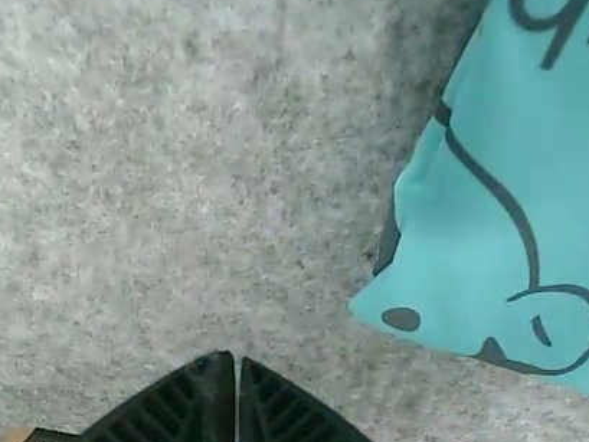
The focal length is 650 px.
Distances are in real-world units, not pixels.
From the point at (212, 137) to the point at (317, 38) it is 0.038 meters.
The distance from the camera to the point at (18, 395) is 0.236 meters.
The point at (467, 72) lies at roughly 0.135 meters from the camera.
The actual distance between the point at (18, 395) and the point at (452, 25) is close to 0.195 meters.
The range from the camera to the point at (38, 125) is 0.174 meters.
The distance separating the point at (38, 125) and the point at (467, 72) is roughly 0.110 meters.
